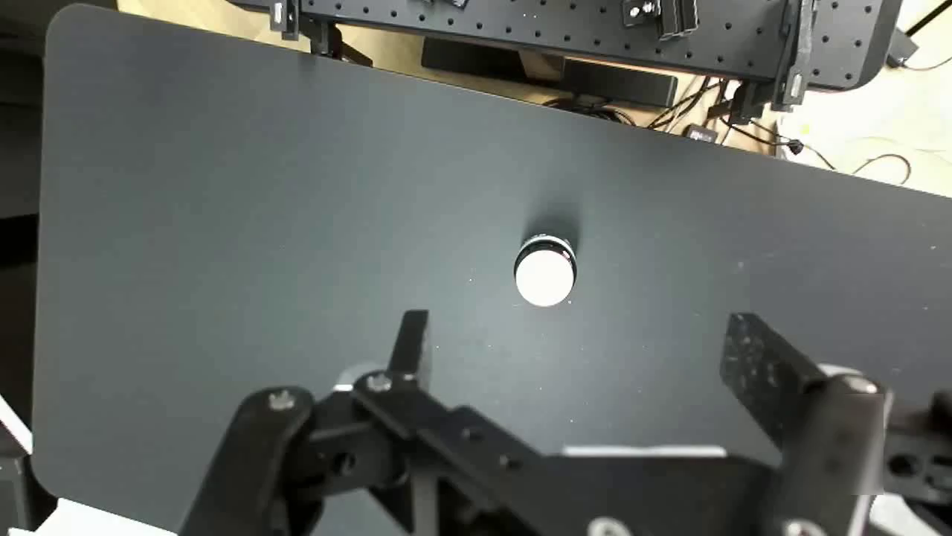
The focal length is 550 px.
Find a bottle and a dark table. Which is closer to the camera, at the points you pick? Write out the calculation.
Bottle: pixel (545, 278), depth ≈ 52.7 cm
Dark table: pixel (260, 187), depth ≈ 66.4 cm
Comparison: 52.7 < 66.4
Closer to the camera: bottle
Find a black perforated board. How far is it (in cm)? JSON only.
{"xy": [565, 23], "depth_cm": 56.4}
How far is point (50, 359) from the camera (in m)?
0.761
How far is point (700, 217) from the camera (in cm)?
60.6
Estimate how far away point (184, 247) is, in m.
0.696
